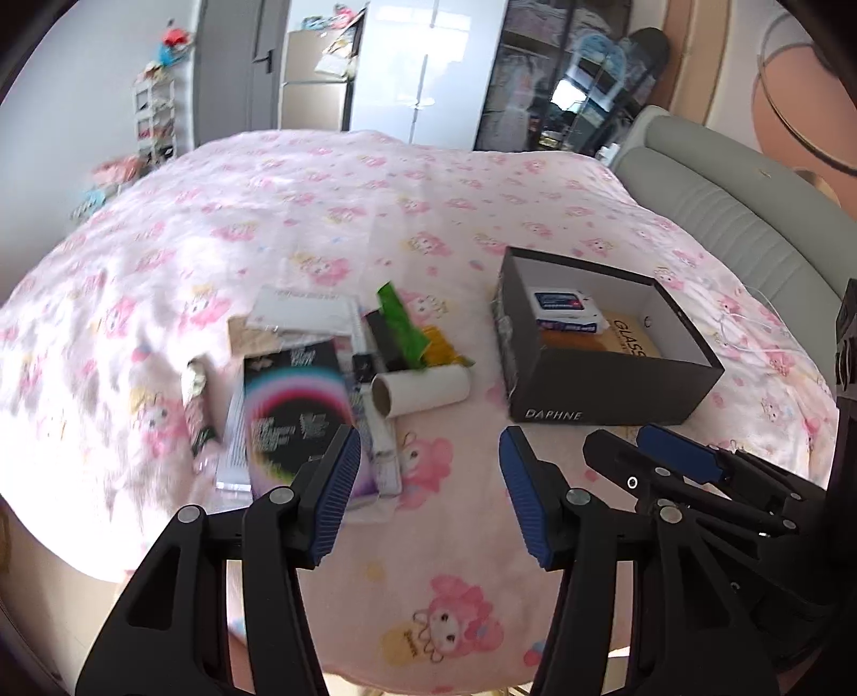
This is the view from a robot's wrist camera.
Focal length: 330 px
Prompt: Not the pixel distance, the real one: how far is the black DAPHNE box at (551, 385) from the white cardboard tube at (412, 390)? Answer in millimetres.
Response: 148mm

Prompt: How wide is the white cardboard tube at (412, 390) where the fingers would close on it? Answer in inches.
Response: 1.5in

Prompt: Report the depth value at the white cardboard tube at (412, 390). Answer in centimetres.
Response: 31.3cm

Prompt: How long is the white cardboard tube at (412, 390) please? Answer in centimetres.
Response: 10.6cm

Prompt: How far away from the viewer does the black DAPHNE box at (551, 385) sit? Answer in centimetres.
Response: 33.1cm

